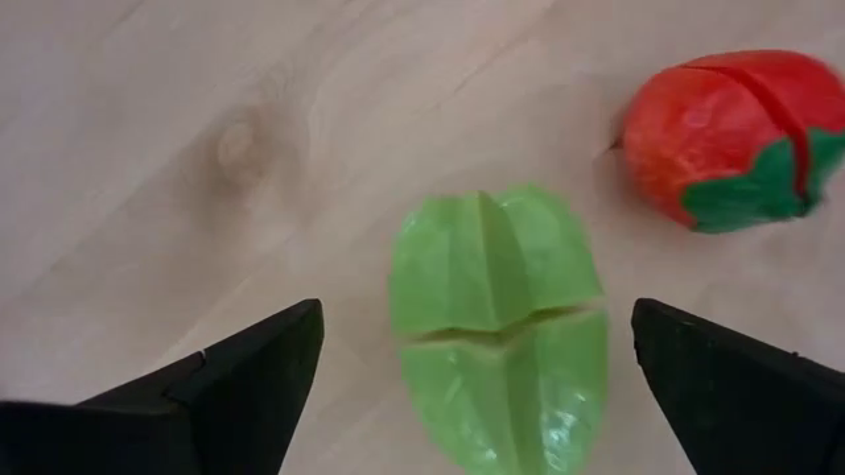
the green toy fruit seen at (494, 279) offset from fingertips: right by 5mm, then up by 16mm, then back by 12mm
